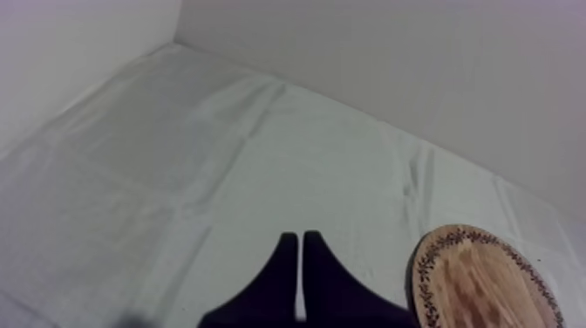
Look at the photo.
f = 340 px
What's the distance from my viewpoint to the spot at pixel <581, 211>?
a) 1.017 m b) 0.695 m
b
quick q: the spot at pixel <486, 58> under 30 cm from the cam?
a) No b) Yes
a
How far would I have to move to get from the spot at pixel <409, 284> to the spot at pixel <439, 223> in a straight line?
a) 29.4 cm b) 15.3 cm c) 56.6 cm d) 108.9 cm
b
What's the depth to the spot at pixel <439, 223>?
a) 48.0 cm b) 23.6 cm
a
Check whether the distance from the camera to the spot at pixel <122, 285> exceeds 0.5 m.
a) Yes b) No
b
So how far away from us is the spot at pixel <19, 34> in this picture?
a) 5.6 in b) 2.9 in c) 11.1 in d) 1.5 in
c
